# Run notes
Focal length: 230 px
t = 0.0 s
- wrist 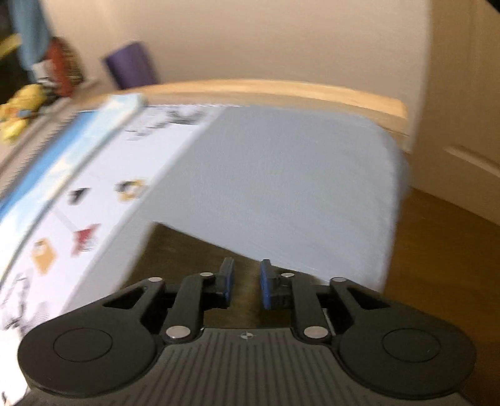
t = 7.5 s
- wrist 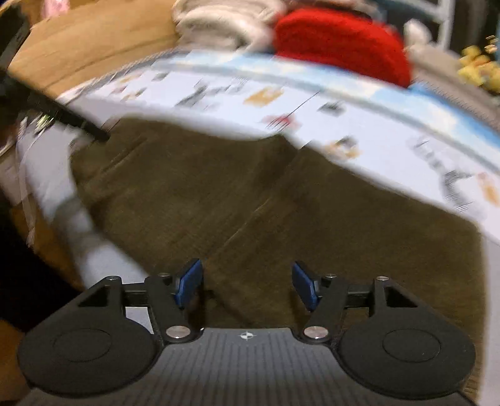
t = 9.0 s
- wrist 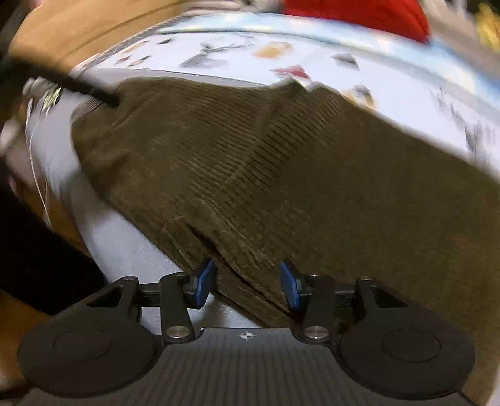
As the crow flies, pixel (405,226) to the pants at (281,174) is 12.3cm.
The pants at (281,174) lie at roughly 20.6cm from the camera.
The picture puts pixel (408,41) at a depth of 49.5cm.
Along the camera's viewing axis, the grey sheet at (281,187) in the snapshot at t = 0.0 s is 31.5cm out.
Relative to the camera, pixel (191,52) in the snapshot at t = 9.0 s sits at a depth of 52.3cm.
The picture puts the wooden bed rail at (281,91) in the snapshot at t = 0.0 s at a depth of 43.2cm.
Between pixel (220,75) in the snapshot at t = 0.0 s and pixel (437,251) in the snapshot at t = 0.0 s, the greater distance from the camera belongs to pixel (220,75) in the snapshot at t = 0.0 s.
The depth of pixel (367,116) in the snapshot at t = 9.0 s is 22.3cm.
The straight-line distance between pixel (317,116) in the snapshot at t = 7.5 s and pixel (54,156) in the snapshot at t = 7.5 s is 60.5cm.
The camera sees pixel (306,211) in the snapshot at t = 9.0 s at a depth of 18.9cm.
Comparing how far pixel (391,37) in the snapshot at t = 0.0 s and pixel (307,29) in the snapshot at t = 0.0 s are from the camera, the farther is pixel (307,29) in the snapshot at t = 0.0 s.
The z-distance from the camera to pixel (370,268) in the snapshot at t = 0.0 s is 21.6cm.
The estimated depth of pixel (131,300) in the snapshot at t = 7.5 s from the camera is 8.2cm.
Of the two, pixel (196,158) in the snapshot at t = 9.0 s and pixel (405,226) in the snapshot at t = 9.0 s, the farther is pixel (196,158) in the snapshot at t = 9.0 s.
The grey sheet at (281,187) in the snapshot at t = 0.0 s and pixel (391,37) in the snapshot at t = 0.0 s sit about 64.4cm from each other.
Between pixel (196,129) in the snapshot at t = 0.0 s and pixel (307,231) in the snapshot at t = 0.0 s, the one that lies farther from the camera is pixel (196,129) in the snapshot at t = 0.0 s.
